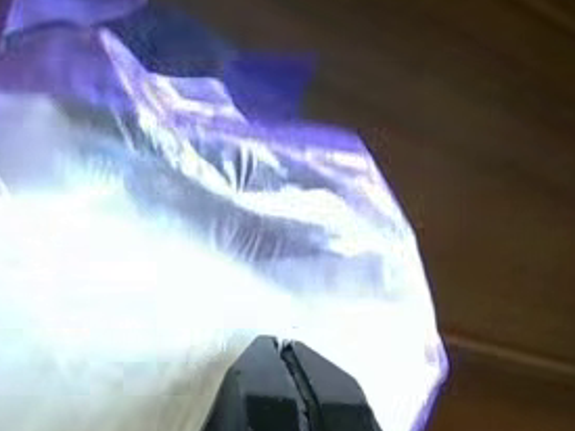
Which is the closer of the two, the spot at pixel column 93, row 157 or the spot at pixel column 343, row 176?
The spot at pixel column 93, row 157.
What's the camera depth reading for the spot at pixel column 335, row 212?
Roughly 0.124 m.
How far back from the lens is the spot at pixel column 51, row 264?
Roughly 0.097 m.
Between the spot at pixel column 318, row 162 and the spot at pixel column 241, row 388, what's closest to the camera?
The spot at pixel column 241, row 388.
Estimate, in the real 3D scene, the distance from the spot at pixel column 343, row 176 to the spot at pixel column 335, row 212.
Roughly 0.008 m.
